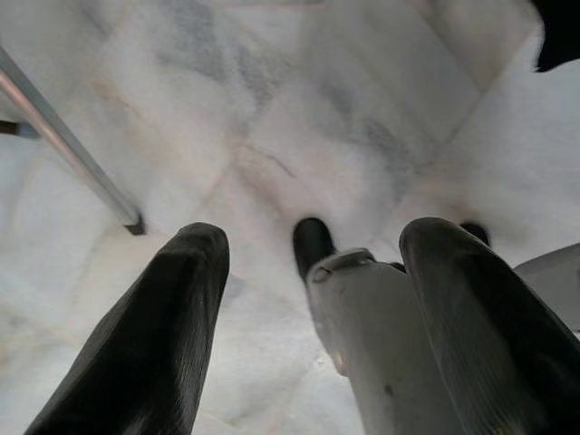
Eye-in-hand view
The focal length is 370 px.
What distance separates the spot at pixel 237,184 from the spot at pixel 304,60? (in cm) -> My estimate is 23.5 centimetres.
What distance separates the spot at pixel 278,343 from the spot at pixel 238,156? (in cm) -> My estimate is 33.1 centimetres.
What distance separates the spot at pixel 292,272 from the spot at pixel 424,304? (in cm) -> My estimate is 55.3 centimetres.
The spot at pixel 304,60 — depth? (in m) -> 0.610 metres, roughly.
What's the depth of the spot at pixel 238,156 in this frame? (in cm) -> Around 62.2 centimetres.
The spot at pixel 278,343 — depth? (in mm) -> I'd estimate 644 millimetres.
